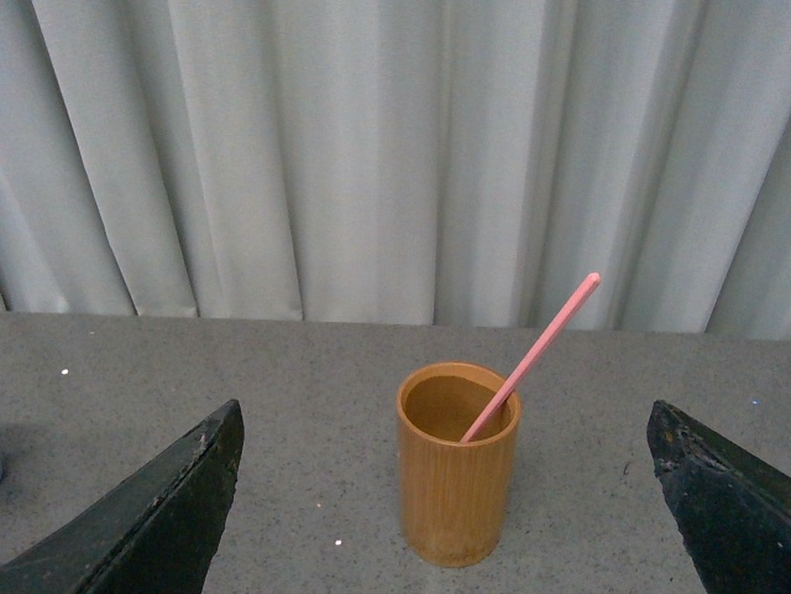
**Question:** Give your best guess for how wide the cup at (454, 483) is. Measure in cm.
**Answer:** 7.5

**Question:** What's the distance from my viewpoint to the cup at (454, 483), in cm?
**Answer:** 31.1

